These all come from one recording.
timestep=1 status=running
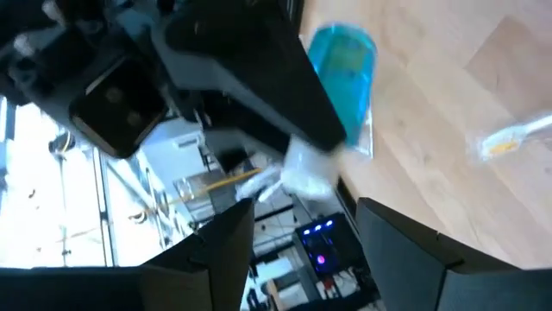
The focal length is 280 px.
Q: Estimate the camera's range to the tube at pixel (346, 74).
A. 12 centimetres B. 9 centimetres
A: A
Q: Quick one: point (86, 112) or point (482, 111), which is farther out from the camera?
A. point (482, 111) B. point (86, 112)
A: A
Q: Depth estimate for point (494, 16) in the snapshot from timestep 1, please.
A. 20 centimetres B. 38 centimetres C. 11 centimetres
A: A
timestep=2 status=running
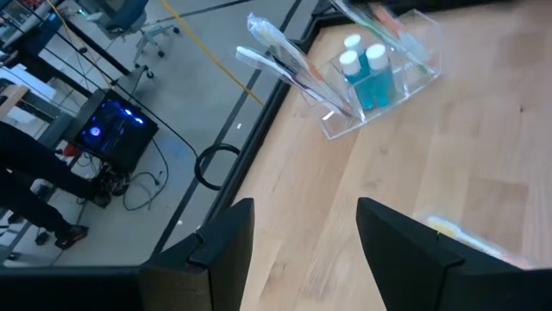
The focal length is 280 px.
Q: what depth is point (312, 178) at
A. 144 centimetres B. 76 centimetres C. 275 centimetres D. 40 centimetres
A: D
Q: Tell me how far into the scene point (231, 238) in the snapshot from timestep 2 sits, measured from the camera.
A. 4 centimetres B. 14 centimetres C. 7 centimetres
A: C
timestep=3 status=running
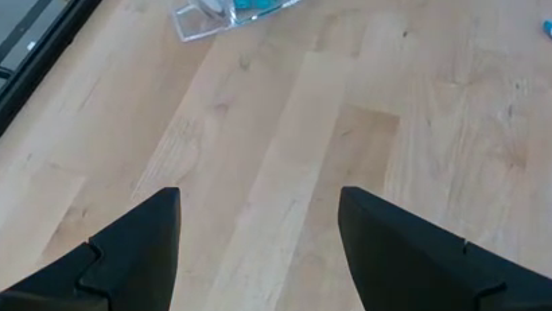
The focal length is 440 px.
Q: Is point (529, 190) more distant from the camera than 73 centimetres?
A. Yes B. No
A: B
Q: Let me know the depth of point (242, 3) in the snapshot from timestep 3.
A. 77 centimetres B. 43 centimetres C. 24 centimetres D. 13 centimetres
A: B
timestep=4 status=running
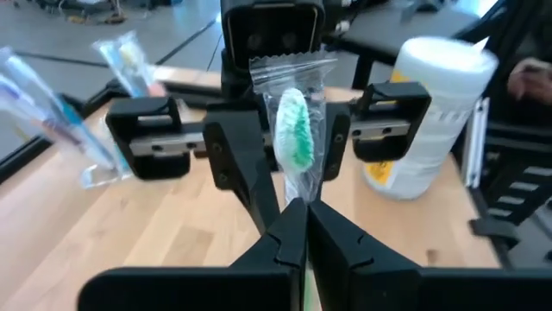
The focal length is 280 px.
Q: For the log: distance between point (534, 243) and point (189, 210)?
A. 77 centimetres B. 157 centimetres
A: B
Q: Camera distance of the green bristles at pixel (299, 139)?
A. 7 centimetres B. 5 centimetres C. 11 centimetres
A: C
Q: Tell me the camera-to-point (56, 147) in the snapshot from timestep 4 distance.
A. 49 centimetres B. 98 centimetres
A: A
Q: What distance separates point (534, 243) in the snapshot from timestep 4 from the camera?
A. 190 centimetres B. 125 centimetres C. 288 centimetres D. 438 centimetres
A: B
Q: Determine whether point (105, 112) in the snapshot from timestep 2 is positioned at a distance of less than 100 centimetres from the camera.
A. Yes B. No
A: B
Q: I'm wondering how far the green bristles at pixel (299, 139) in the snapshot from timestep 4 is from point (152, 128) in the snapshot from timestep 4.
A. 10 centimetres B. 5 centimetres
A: A
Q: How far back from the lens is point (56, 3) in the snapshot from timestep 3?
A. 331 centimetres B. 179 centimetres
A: B
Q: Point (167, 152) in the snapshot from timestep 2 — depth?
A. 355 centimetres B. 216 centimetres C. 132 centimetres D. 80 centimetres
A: B
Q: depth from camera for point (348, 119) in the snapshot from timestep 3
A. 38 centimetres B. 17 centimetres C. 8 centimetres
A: A
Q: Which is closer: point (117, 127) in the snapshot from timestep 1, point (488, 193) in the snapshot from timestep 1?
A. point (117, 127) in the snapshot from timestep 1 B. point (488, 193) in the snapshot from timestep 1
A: A
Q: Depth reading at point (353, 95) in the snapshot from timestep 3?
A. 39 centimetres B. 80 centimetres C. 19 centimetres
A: A
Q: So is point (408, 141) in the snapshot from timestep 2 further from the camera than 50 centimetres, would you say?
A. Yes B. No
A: B
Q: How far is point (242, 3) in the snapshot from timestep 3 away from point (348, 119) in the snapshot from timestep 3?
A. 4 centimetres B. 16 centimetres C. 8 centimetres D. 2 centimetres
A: B
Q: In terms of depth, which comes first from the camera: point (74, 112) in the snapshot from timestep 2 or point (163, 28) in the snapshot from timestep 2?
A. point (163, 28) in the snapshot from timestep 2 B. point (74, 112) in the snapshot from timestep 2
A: B
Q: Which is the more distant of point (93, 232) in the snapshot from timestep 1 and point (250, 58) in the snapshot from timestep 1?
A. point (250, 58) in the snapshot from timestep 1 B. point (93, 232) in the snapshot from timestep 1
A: B
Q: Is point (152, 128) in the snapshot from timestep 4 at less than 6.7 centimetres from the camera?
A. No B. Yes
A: A
